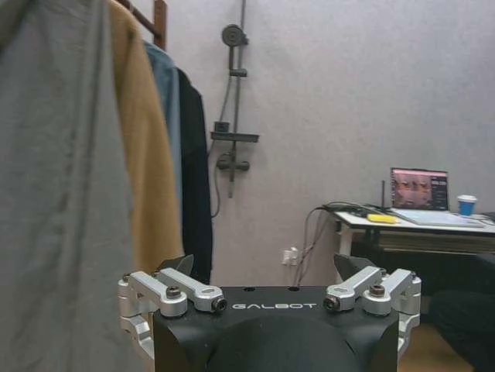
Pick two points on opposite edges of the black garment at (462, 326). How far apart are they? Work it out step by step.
Physical size ≈ 23.7 cm
Endpoints: (462, 291), (462, 356)
Size in pixels = 356 - 291 = 65 px
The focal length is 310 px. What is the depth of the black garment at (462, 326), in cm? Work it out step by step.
Distance = focal length · physical size / size in pixels = 310 · 23.7 / 65 = 113.0 cm
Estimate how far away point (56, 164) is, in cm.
34.1
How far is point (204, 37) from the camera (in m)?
1.753
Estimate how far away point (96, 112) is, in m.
0.314
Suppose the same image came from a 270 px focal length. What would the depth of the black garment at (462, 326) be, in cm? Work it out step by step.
Distance = focal length · physical size / size in pixels = 270 · 23.7 / 65 = 98.4 cm
